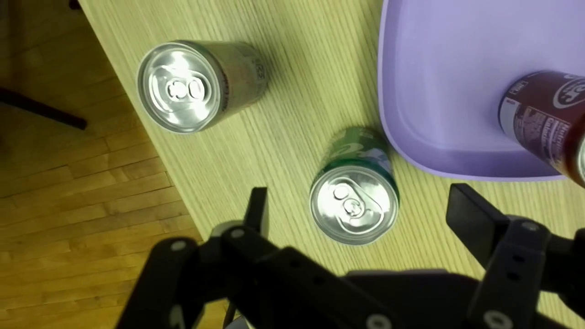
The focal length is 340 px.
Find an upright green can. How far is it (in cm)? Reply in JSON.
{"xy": [356, 160], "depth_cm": 20.9}
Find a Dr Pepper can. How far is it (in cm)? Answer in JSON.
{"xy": [544, 114], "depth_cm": 20.8}
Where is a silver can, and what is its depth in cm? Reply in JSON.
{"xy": [205, 86], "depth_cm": 19.5}
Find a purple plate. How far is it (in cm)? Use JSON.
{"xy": [438, 105], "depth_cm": 27.6}
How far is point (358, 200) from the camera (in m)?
0.207
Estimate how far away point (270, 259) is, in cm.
9.4
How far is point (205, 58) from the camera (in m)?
0.190
